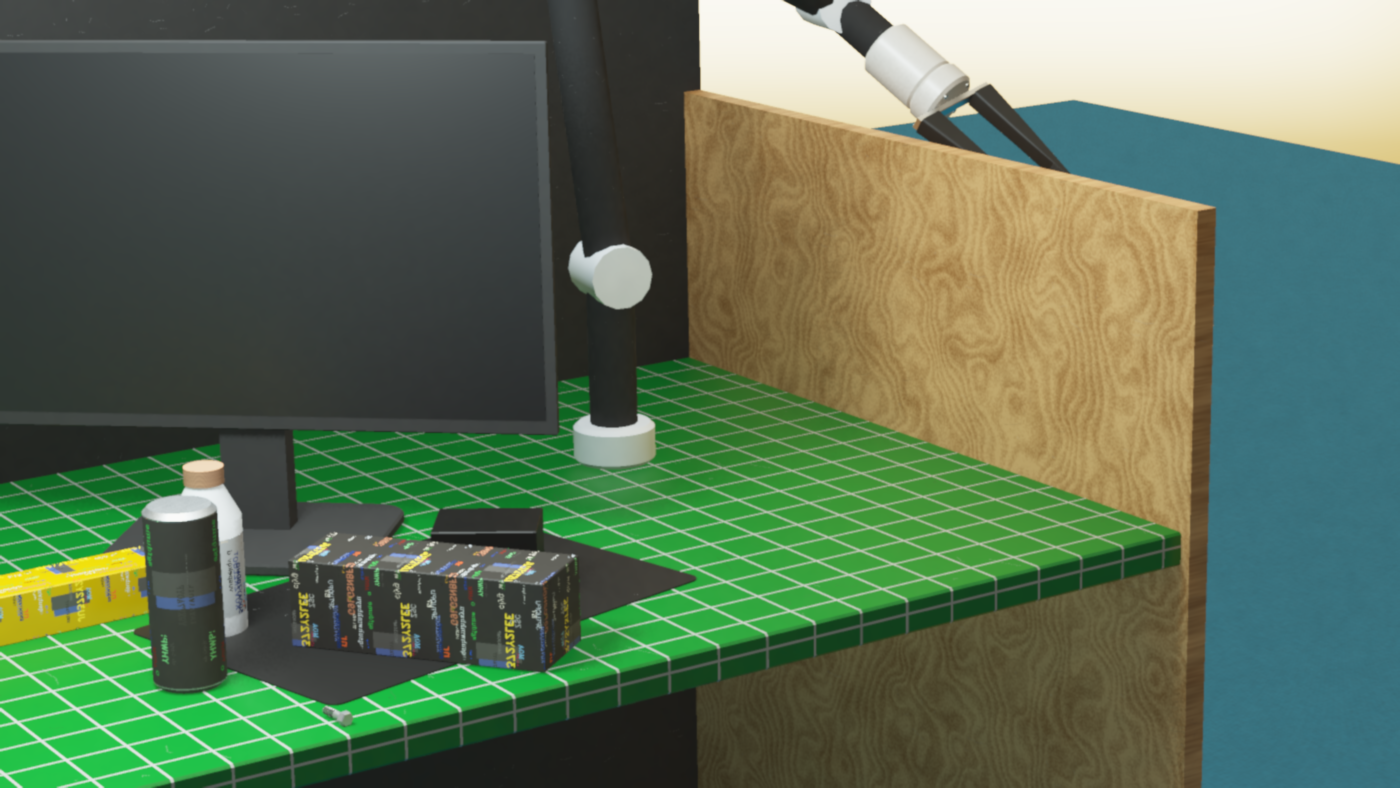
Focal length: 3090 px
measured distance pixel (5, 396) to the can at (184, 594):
43 cm.
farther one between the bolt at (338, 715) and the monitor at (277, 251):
The monitor.
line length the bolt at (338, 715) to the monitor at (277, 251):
48 cm.
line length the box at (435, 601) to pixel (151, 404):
40 cm.
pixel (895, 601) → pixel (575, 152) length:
54 cm.
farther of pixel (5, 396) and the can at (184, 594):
Pixel (5, 396).
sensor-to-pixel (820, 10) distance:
292 cm.
